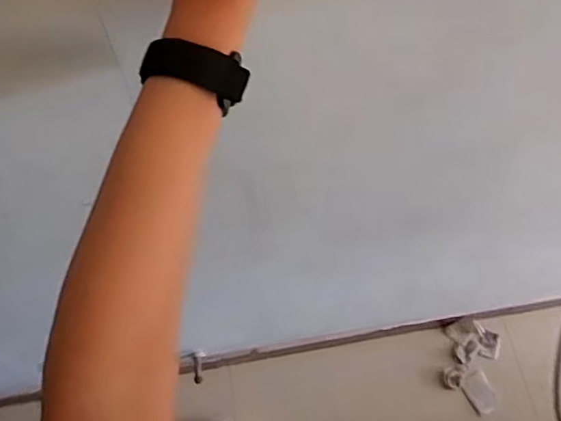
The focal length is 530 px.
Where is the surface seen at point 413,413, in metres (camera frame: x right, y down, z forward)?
(0.371, 0.568, 1.467)

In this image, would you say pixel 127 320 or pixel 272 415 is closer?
pixel 127 320

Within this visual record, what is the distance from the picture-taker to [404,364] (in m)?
1.465

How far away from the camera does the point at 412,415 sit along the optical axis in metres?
1.465

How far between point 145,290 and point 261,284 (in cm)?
105.6

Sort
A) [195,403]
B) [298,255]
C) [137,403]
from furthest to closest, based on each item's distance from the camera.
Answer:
[195,403], [298,255], [137,403]

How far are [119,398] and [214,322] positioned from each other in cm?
112.2

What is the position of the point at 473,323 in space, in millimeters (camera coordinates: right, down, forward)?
(546, 319, 1469)

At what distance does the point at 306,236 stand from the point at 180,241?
3.155 ft

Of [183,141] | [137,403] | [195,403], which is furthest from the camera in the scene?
[195,403]

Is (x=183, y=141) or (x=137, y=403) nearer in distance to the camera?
(x=137, y=403)

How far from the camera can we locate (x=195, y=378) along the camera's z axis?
4.381 feet

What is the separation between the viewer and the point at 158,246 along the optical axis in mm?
289

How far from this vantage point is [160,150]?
0.960 feet

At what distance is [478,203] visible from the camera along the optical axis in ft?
3.005

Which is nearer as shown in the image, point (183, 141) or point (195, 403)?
point (183, 141)

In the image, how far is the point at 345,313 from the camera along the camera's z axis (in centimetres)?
130.3

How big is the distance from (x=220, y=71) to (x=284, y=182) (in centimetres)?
90.6

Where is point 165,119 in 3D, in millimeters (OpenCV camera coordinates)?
(-63, -50, 297)

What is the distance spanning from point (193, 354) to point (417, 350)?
1.996ft

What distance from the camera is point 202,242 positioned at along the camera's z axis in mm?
1310

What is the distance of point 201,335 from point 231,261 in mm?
211

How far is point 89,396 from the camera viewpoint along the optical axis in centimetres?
25.4
